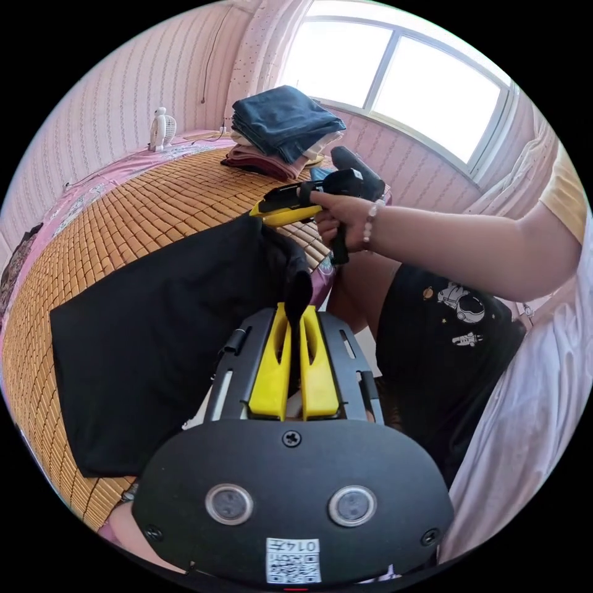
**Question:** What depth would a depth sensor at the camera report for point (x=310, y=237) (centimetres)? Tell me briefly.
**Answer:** Looks like 33.6 centimetres.

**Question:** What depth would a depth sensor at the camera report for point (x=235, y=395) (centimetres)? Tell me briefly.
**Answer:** Looks like 6.2 centimetres.

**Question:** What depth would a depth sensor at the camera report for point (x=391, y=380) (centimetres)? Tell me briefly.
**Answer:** Looks like 24.0 centimetres.

